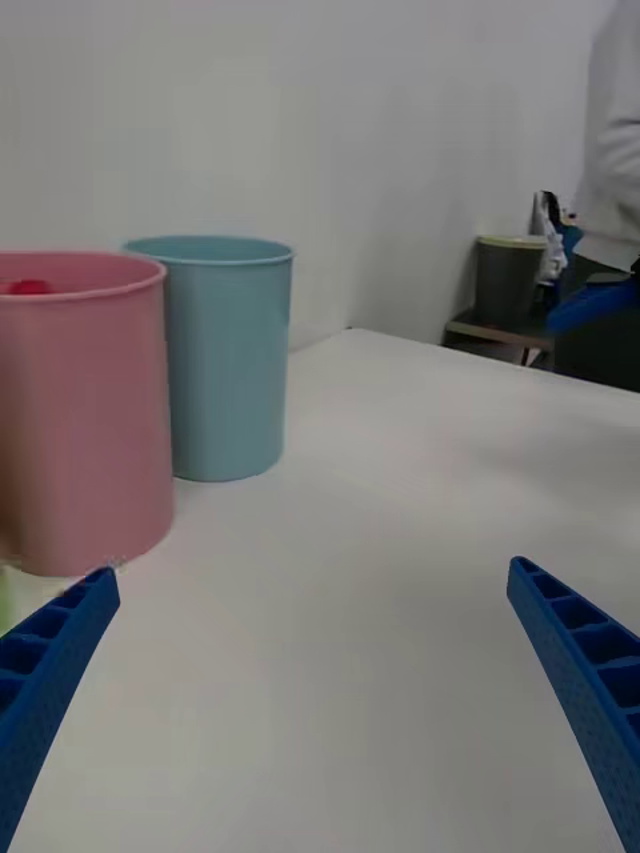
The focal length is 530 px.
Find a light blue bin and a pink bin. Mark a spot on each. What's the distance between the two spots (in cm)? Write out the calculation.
Light blue bin: at (227, 317), depth ≈ 45.9 cm
Pink bin: at (86, 451), depth ≈ 36.7 cm
Difference across the image ≈ 14.0 cm
Depth difference = 45.9 − 36.7 = 9.2 cm
Straight-line distance = √(difference across the image² + depth difference²) = √(14.0² + 9.2²) = 16.8 cm
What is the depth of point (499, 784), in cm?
28.5
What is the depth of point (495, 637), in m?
0.376
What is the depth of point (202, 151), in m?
0.617
